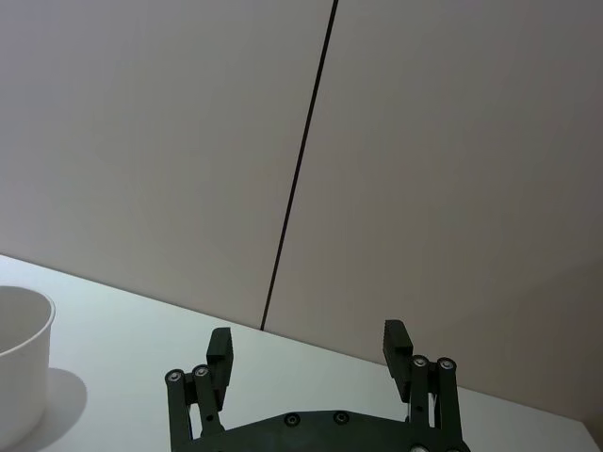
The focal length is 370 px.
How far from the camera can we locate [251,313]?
484 mm

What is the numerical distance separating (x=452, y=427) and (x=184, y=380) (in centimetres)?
10.2

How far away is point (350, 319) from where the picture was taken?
0.462m

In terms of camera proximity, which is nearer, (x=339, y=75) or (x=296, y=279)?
(x=339, y=75)

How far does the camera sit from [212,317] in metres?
0.493

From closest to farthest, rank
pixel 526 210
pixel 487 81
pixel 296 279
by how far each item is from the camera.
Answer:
pixel 487 81
pixel 526 210
pixel 296 279

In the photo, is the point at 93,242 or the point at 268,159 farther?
the point at 93,242

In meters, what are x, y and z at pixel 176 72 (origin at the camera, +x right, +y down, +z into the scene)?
(-0.125, -0.158, 0.377)

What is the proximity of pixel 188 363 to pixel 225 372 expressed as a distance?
292mm

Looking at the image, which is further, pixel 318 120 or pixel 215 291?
pixel 215 291

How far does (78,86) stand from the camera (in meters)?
0.401

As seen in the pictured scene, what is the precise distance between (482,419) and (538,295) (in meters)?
0.168

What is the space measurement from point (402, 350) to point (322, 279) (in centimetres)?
28.8

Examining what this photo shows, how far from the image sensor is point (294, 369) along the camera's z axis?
450mm

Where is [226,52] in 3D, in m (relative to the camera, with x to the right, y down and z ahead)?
(-0.071, -0.171, 0.362)

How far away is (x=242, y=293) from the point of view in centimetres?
47.4

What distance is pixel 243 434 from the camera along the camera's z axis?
11.0 cm

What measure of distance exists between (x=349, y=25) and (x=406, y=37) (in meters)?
0.052

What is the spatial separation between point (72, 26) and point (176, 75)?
0.118 meters

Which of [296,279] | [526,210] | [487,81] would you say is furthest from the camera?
[296,279]

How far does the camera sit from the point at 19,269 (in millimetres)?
496

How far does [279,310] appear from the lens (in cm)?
47.5

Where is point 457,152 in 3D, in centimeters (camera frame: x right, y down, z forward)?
(15.4, -7.2, 36.0)
